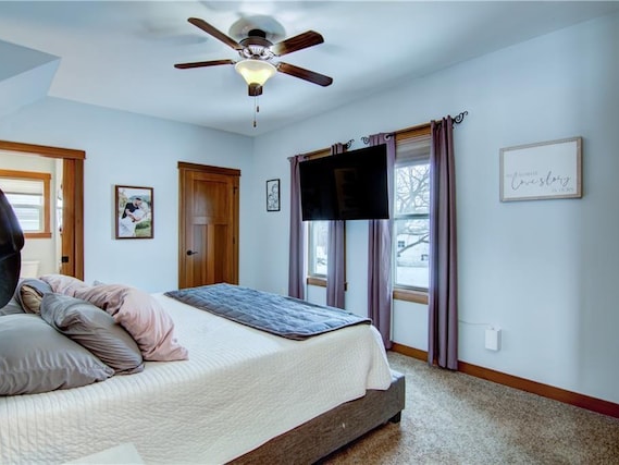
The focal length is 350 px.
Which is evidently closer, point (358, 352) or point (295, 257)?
point (358, 352)

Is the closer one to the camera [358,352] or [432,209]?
[358,352]

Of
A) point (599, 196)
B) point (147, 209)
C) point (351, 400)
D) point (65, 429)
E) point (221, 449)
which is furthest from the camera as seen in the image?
point (147, 209)

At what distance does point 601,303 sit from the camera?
250 centimetres

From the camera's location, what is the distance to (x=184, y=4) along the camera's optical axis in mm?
2239

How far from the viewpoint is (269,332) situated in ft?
6.62

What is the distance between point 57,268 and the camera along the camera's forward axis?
5.21m

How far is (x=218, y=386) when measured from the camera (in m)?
1.52

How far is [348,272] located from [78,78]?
3404 mm

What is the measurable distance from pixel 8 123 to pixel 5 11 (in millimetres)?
1635

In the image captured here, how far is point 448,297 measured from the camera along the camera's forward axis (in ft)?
10.3

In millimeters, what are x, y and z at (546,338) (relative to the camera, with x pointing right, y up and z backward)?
(1788, -798, -2729)

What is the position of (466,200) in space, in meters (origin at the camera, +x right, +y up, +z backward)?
(1.38, 0.28, -3.15)

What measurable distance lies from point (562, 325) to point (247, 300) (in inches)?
93.0

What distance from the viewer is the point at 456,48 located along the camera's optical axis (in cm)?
288

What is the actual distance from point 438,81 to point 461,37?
0.60 meters

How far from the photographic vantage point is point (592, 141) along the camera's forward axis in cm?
253

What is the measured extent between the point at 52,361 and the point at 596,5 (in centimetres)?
361

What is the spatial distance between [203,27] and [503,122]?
94.5 inches

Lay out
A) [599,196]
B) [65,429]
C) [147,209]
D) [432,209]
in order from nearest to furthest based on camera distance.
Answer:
[65,429] < [599,196] < [432,209] < [147,209]

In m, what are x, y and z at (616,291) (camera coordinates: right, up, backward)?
(2.05, -0.39, -2.44)

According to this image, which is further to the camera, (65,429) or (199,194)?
(199,194)

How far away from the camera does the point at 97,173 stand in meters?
3.99
